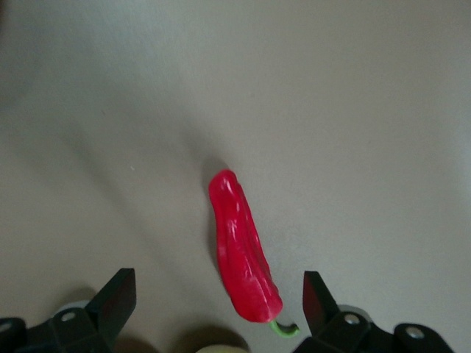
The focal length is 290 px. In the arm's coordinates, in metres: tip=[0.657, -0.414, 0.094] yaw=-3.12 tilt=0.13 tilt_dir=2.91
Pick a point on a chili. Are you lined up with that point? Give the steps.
Chili: pixel (242, 250)
Going straight down, the gripper lands at: (214, 246)
Error right in the image: about 0.021 m
Error up in the image: about -0.001 m
Image right, in the arm's axes = (cos(yaw), sin(yaw)) = (cos(-3.12), sin(-3.12)) = (-1.000, -0.022)
Image up, in the arm's axes = (-sin(yaw), cos(yaw)) = (0.022, -1.000)
Move = error right * image right + error up * image up = 0.021 * (-1.000, -0.022) + (-0.001) * (0.022, -1.000) = (-0.021, 0.001) m
Target = tip + move = (0.657, -0.414) + (-0.021, 0.001) = (0.636, -0.413) m
Distance to move = sqrt((-0.021)^2 + 0.001^2) = 0.021 m
Lined up (within 0.02 m)? 0.021 >= 0.02, so no
